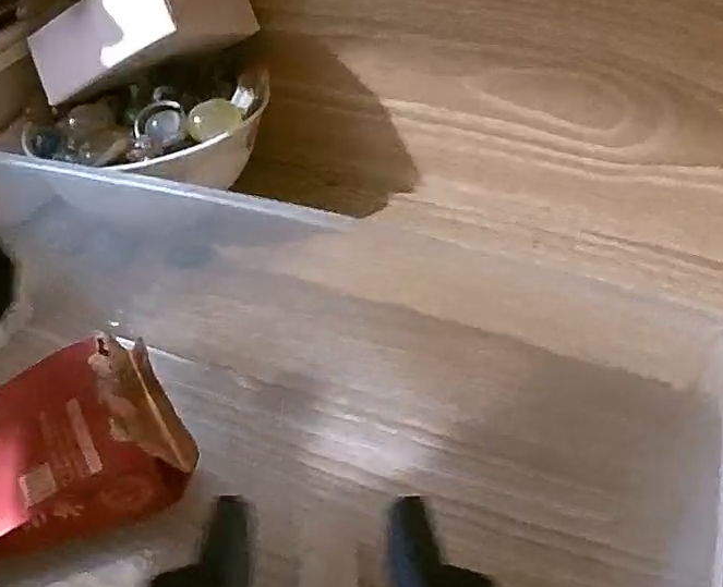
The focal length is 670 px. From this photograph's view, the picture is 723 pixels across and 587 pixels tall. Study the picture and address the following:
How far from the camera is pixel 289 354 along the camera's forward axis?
0.216 metres

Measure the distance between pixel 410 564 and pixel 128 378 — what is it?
0.120 m

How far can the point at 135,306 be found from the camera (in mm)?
229

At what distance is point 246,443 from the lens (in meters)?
0.208

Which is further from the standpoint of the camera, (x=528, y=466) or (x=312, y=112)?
(x=312, y=112)

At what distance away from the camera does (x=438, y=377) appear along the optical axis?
20.2cm

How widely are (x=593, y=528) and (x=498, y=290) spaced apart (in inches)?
3.17

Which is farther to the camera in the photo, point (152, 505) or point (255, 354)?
point (255, 354)

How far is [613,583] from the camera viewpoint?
0.561ft

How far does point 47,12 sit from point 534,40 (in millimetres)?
201

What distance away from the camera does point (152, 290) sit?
0.218m

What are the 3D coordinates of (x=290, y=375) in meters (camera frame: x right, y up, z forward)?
(-0.023, -0.027, 0.222)

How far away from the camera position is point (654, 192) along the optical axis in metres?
0.276

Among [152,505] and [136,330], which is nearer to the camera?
[152,505]

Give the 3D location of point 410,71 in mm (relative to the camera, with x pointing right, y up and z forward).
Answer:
(22, 98, 285)

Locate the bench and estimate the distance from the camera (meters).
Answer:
(542, 65), 0.262 meters

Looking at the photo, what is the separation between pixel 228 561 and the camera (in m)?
0.097

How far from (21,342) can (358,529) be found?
6.00 inches
